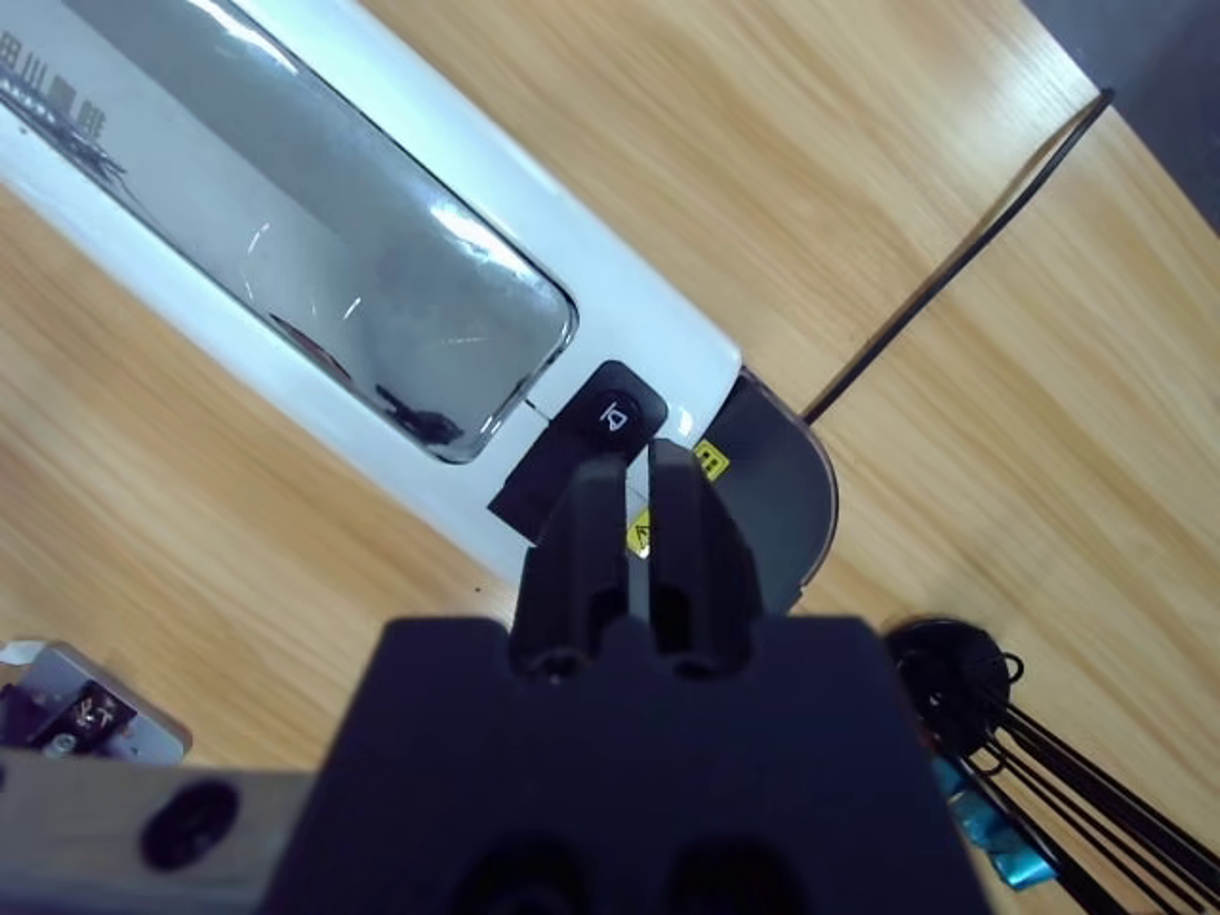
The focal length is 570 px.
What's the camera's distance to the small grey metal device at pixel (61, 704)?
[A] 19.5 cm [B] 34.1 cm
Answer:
[B]
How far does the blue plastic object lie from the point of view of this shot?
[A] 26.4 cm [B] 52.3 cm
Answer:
[A]
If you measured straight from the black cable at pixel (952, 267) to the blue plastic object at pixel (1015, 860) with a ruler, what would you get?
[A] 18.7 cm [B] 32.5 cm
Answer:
[B]
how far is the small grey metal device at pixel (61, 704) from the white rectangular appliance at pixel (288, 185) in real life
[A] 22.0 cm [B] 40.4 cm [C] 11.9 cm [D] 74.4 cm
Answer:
[B]
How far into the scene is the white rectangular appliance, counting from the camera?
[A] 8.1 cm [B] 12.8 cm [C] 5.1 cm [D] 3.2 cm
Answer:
[B]
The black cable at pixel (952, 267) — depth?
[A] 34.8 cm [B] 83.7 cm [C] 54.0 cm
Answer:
[A]
